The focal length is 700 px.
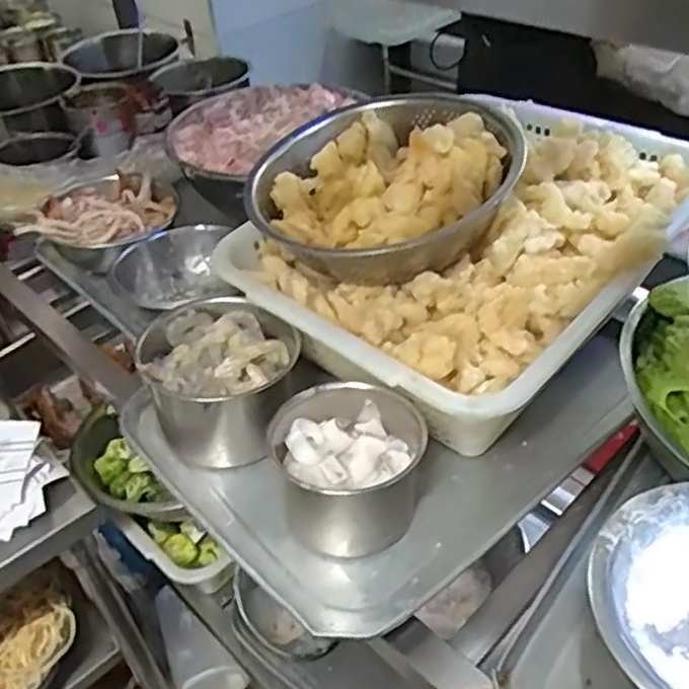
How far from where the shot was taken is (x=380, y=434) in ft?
1.90

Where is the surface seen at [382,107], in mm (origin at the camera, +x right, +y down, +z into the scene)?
(40, -247, 726)

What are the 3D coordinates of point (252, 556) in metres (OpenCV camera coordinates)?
(-0.075, 0.173, 0.569)

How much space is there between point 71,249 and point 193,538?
0.45m

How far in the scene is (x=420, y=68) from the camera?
6.837ft

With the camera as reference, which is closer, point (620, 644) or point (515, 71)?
point (620, 644)

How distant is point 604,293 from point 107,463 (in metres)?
0.76

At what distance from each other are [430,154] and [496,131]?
0.10 metres

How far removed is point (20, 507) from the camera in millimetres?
860

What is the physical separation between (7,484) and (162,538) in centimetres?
24.1

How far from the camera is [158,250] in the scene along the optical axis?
819mm

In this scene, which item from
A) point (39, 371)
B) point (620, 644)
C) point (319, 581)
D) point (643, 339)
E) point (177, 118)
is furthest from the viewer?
point (39, 371)

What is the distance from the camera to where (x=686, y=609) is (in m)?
0.42

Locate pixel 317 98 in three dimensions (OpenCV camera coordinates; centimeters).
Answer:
(-3.5, -31.7, 90.0)

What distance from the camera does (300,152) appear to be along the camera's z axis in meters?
0.74

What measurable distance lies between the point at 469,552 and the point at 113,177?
699 mm

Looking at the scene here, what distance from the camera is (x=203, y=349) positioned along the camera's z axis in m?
0.65

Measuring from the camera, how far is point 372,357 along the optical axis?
534mm

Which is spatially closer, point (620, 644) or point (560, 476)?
point (620, 644)

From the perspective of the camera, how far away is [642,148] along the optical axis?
741mm

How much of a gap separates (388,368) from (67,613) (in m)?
0.77

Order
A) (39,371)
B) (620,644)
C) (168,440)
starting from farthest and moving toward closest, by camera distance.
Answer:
(39,371)
(168,440)
(620,644)

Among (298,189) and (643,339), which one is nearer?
(643,339)
